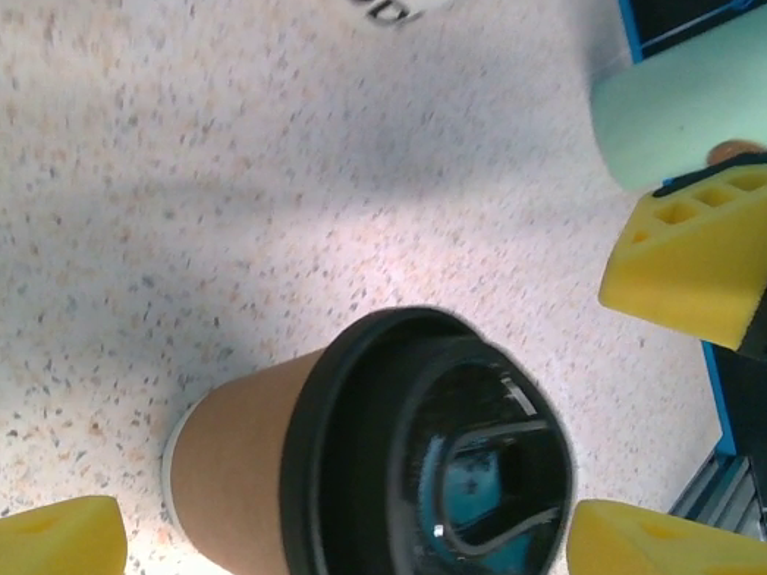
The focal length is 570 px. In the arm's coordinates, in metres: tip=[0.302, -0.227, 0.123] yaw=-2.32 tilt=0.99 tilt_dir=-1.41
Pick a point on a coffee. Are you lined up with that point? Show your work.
Coffee: at (414, 499)
Going straight down, the gripper lands at: (94, 495)
Offset right in the image ≈ 0.026 m
Offset up in the image ≈ 0.003 m
Image right, in the arm's axes = (cos(yaw), sin(yaw)) = (cos(-2.32), sin(-2.32)) = (-0.681, -0.732)
Image up, in the arm's axes = (-sin(yaw), cos(yaw)) = (0.732, -0.681)
Move = offset right × image right + offset up × image up = 0.026 × (-0.681, -0.732) + 0.003 × (0.732, -0.681) = (-0.016, -0.021) m
Target = tip + move = (0.302, -0.227) + (-0.016, -0.021) = (0.286, -0.248) m
Length of the move = √((-0.016)² + (-0.021)²) = 0.026 m
Lined up (within 0.02 m)? 0.026 ≥ 0.02, so no
